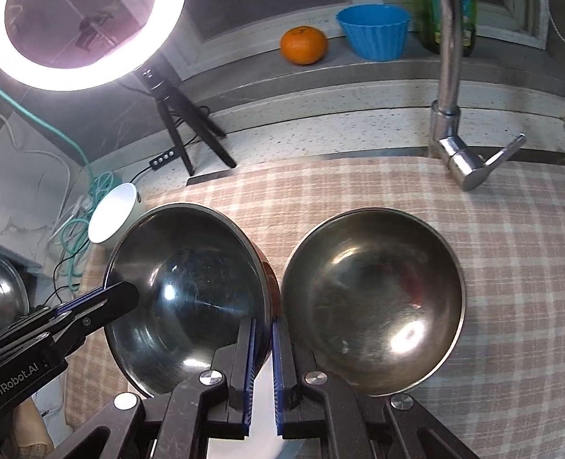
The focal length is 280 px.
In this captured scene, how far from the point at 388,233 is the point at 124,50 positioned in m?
0.356

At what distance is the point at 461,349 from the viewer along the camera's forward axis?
20.5cm

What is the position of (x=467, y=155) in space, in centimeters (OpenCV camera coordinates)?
(20.1, -8.4, 24.5)

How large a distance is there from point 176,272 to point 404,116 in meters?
0.407

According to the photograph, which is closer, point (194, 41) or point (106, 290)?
point (106, 290)

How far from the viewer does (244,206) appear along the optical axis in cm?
35.9

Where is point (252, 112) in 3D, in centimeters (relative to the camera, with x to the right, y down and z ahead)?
(-4.9, -20.3, 44.8)

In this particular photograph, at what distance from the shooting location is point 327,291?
22.9 cm

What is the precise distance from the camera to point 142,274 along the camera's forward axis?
6.17 inches

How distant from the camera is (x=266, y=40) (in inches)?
17.00

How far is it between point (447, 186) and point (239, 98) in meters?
0.351

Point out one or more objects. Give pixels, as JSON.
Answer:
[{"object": "ring light", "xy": [83, 13]}]

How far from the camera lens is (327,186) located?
33.2 centimetres

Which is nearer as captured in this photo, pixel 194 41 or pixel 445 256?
pixel 445 256

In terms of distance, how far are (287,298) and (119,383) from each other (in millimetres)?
292

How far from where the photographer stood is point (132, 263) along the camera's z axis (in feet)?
0.501

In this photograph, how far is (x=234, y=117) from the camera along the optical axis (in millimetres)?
459

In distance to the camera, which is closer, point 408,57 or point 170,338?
point 170,338
